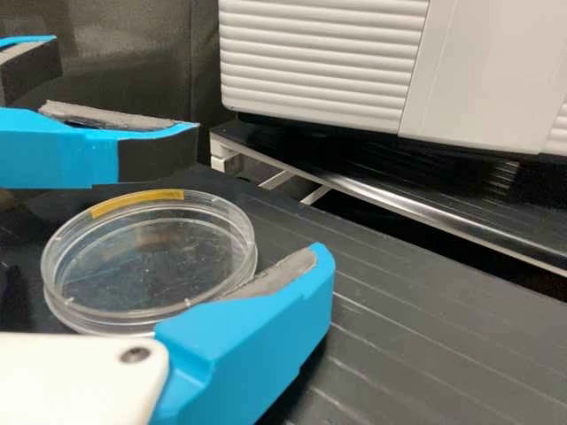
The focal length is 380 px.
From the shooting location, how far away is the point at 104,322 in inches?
5.67

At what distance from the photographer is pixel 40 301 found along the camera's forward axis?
16.7 cm

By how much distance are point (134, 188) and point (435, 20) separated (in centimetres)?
19.7

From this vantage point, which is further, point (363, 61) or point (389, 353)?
point (363, 61)

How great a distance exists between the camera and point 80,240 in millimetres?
183

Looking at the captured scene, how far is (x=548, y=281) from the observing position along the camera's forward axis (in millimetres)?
210

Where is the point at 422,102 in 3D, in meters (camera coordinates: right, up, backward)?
(0.080, 0.063, -0.224)

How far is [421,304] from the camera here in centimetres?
17.5

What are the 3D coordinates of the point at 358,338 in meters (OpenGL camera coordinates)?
(0.030, -0.052, -0.158)

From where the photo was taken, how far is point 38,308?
0.536 ft

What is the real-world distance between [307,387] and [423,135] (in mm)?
162

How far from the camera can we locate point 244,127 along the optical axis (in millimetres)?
318

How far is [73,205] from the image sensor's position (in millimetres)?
226

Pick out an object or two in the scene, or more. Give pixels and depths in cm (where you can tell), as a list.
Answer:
- clear petri dish [146, 257]
- ridged black platform [425, 320]: 16.8 cm

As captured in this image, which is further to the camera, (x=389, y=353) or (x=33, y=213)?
(x=33, y=213)

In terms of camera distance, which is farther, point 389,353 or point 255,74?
point 255,74

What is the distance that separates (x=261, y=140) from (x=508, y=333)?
0.687 ft

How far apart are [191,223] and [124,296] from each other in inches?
2.14
